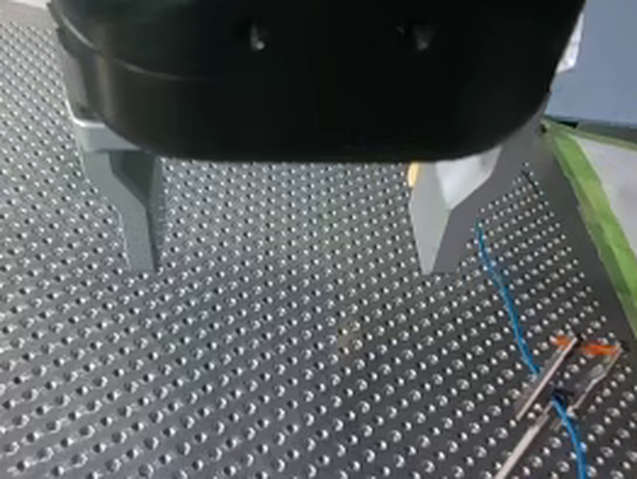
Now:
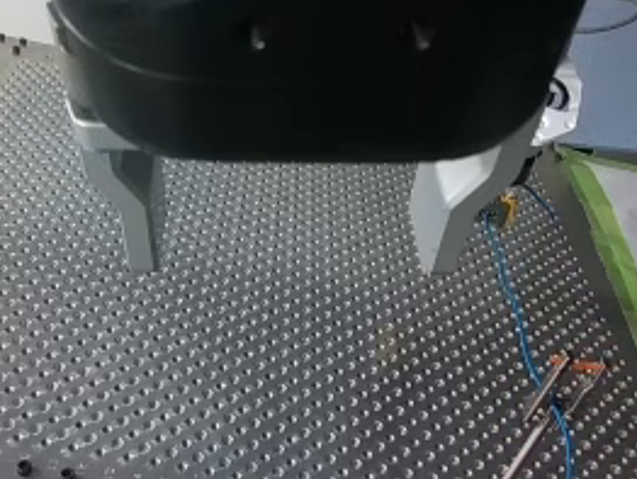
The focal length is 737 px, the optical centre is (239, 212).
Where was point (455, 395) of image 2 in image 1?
[430, 388]
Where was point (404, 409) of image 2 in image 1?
[370, 405]
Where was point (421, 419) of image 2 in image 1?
[390, 417]
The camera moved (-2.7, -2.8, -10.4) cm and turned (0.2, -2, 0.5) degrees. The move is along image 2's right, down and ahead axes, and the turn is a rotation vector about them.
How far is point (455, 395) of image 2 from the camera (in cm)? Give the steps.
Match in image 1: (430, 388)
Lens distortion: small
With the camera's turn undone = (430, 388) rotated by (-0.2, 2, -0.5) degrees = (459, 391)
Disparity in x = 459 - 455 = 4 px, too small to triangulate
Estimated depth ≈ 64.2 cm
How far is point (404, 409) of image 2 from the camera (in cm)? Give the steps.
Match in image 1: (370, 405)
Lens distortion: small
With the camera's turn undone = (370, 405) rotated by (-0.2, 2, -0.5) degrees = (399, 408)
Disparity in x = 399 - 404 = -5 px, too small to triangulate
Estimated depth ≈ 61.9 cm
